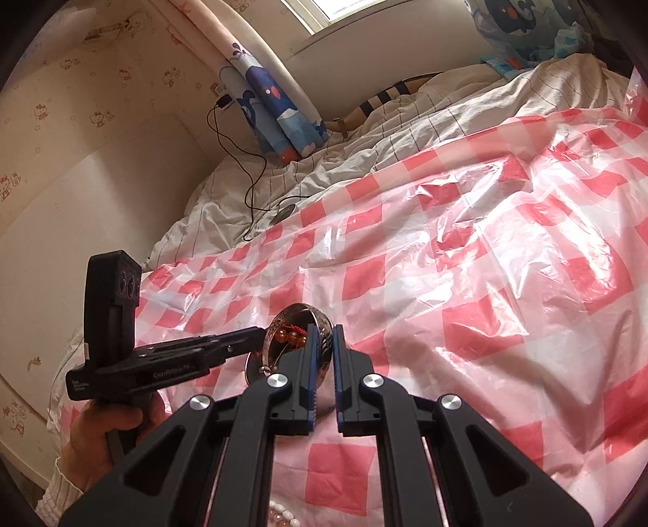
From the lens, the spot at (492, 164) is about 267 millimeters away.
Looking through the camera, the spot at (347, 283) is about 294 millimeters away.
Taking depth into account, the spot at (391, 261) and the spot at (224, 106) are 1012 millimeters apart.
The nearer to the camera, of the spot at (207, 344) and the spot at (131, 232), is the spot at (207, 344).
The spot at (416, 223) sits 296 millimeters from the camera.
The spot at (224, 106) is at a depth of 820 millimeters.
